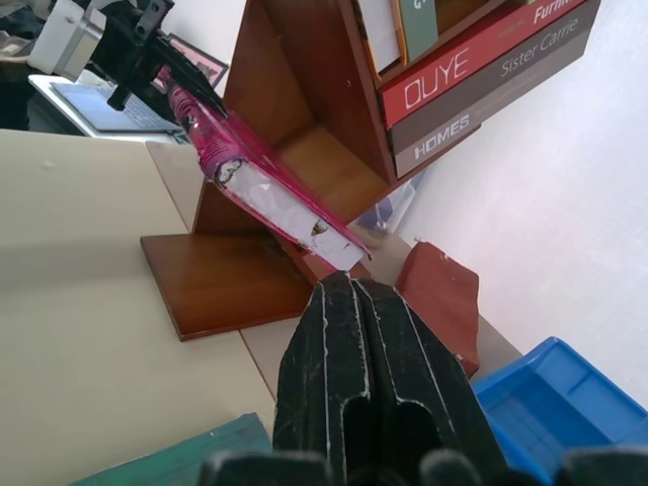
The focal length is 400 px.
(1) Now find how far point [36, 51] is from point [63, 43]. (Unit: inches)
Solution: 0.7
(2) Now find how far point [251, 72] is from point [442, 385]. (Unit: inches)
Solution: 16.8
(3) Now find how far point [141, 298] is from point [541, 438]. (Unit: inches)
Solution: 19.7
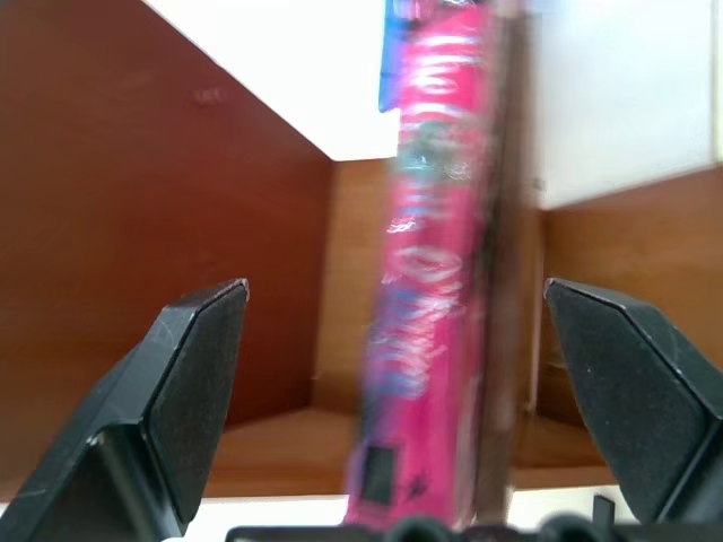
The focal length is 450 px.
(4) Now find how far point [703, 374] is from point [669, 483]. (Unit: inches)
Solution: 0.7
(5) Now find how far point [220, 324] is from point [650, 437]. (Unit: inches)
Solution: 3.1
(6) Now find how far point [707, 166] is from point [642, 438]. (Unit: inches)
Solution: 9.8
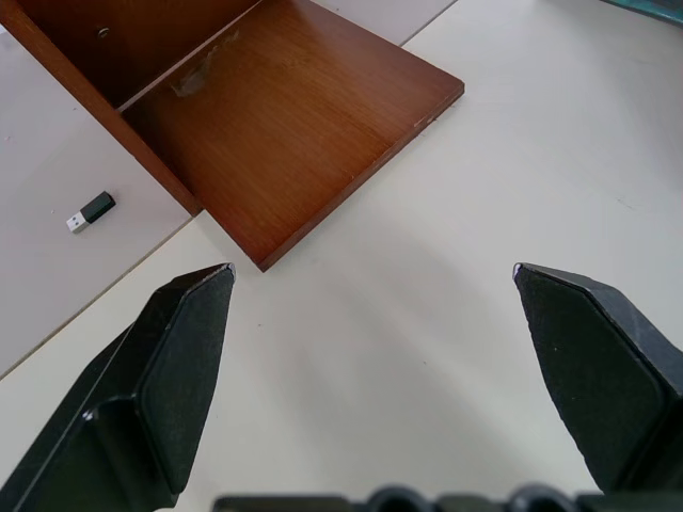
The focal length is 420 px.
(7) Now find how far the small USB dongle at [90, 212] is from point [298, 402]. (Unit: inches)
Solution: 7.9
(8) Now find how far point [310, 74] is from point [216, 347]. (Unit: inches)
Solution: 9.7
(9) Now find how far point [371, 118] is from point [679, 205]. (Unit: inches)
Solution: 6.5
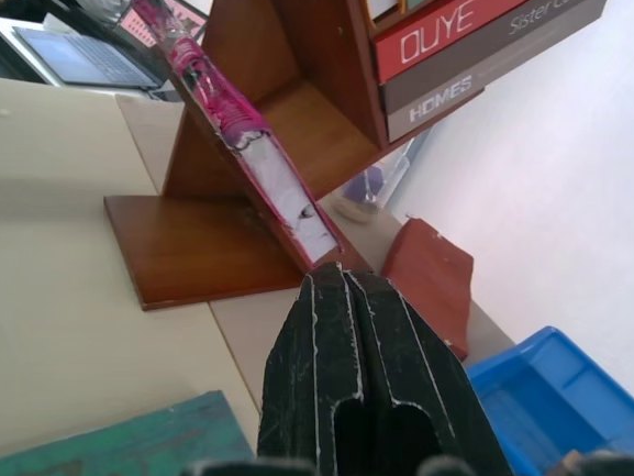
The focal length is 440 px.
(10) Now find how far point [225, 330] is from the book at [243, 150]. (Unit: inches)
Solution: 8.6
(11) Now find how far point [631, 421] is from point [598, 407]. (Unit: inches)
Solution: 1.2
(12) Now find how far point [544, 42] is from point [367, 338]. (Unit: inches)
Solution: 17.6
